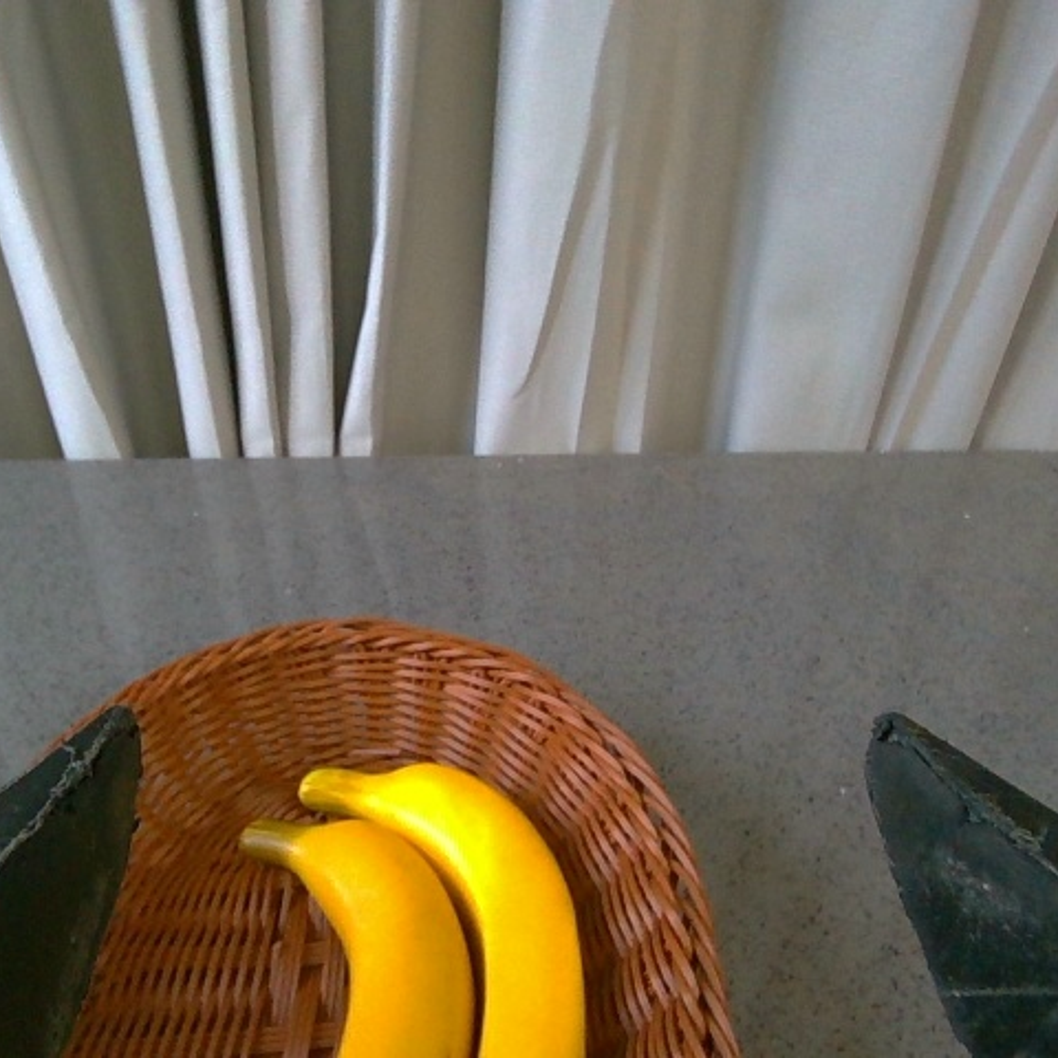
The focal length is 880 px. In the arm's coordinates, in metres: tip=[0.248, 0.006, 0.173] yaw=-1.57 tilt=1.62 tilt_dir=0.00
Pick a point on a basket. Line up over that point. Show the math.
Basket: pixel (219, 957)
Spot straight below the gripper: below the image
Offset right in the image ≈ -0.092 m
Offset up in the image ≈ 0.133 m
Image right, in the arm's axes = (cos(yaw), sin(yaw)) = (cos(-1.57), sin(-1.57)) = (0.001, -1.000)
Image up, in the arm's axes = (-sin(yaw), cos(yaw)) = (1.000, 0.001)
Move = offset right × image right + offset up × image up = -0.092 × (0.001, -1.000) + 0.133 × (1.000, 0.001) = (0.133, 0.092) m
Goal = tip + move = (0.248, 0.006) + (0.133, 0.092) = (0.381, 0.098) m
Length of the move = √(0.133² + 0.092²) = 0.162 m
Already lined up (within 0.02 m)? 0.162 ≥ 0.02, so no
